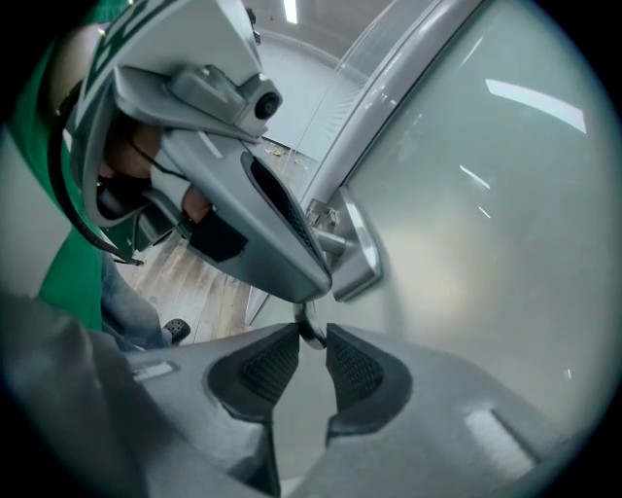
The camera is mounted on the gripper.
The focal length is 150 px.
1. Does this frame include the lock plate?
Yes.
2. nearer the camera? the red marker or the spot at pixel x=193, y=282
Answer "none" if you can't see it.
none
3. which one closer to camera, the spot at pixel x=281, y=278 or the spot at pixel x=330, y=163?
The spot at pixel x=281, y=278.
